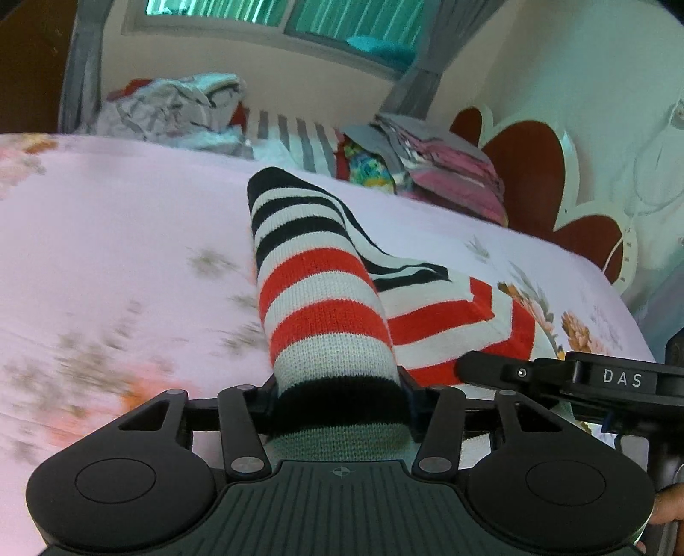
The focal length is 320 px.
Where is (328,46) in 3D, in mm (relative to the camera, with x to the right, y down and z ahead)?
(-76, -1331, 1318)

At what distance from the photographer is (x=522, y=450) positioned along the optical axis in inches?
2.36

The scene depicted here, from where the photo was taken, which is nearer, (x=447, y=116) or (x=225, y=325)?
(x=225, y=325)

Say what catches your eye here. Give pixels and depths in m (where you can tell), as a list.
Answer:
- window [278, 21]
- pink floral bedsheet [107, 239]: 0.255 m

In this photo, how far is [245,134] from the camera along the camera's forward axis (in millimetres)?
1184

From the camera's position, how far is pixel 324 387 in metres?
0.11

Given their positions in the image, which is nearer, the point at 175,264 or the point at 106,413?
the point at 106,413

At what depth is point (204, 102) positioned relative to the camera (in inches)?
39.89

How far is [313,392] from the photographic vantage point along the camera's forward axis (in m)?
0.11

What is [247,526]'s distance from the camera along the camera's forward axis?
43mm

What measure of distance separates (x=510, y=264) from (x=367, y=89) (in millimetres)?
1500

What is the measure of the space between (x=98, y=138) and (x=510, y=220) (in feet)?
4.82

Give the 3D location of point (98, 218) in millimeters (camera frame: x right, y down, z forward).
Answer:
(-266, -85, 264)

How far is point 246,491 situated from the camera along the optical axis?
0.170ft

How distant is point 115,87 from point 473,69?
207.0 cm

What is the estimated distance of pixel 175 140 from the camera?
0.86 m

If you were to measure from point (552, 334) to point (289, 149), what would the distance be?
3.859ft
